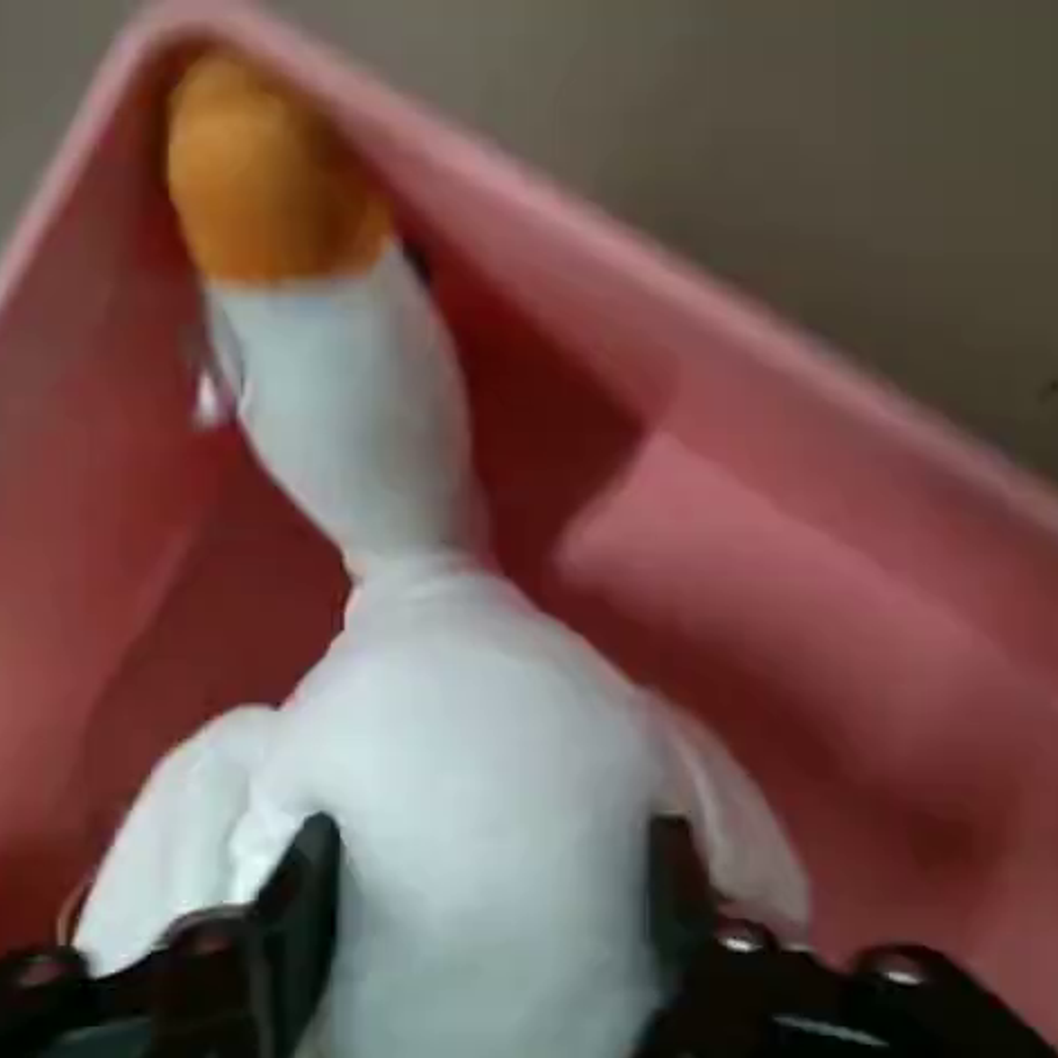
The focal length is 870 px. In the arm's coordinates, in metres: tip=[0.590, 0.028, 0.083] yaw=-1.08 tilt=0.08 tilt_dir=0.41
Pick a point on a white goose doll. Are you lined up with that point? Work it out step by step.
White goose doll: at (424, 786)
Spot straight below the gripper: (502, 849)
Error right in the picture ≈ -0.011 m
Error up in the picture ≈ 0.018 m
Picture right, in the arm's axes = (cos(yaw), sin(yaw)) = (cos(-1.08), sin(-1.08)) = (0.471, -0.882)
Picture up, in the arm's axes = (-sin(yaw), cos(yaw)) = (0.882, 0.471)
Move = error right × picture right + error up × picture up = -0.011 × (0.471, -0.882) + 0.018 × (0.882, 0.471) = (0.011, 0.018) m
New position = tip + move = (0.590, 0.028) + (0.011, 0.018) = (0.601, 0.046) m
Length of the move = √(0.011² + 0.018²) = 0.021 m
Lined up (within 0.02 m)? 0.021 ≥ 0.02, so no
